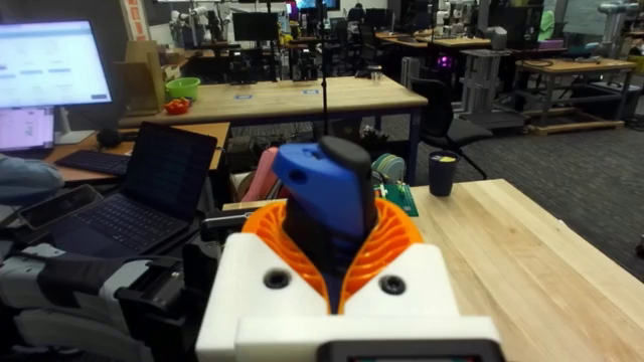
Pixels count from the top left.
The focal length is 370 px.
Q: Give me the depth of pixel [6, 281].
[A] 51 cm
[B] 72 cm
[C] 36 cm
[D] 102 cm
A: C
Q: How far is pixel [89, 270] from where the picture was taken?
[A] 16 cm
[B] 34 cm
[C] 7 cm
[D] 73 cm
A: B
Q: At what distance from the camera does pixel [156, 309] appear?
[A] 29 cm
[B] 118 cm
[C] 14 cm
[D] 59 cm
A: A
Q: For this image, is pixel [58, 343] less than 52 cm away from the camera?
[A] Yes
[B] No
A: A
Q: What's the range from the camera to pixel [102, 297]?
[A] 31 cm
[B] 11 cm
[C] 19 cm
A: A
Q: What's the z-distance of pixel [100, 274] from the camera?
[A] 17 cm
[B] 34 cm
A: B
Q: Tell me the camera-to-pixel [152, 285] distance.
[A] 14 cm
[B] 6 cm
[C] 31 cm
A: C
